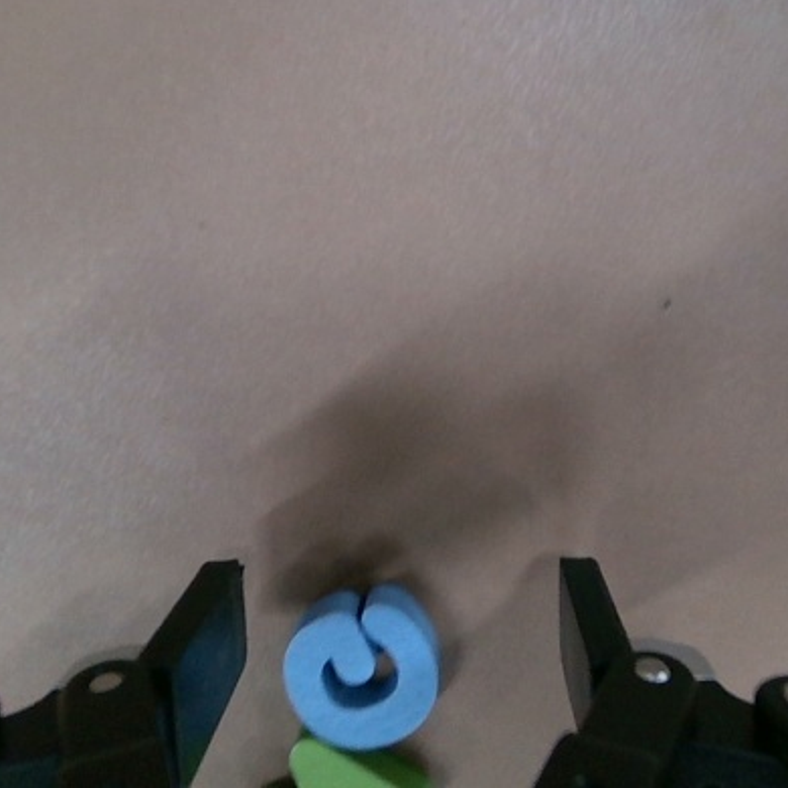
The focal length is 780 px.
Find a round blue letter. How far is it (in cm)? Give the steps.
Position in the image: (362, 665)
Endpoints: (349, 591), (374, 749)
Span in pixels = sqrt((374 - 349)^2 + (749 - 591)^2) = 160 px
True span: about 3.3 cm
Depth = focal length * true span / span in pixels = 780 * 3.3 / 160 = 16.1 cm
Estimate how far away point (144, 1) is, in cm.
14.9
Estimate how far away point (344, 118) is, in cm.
15.1
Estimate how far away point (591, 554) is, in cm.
16.2
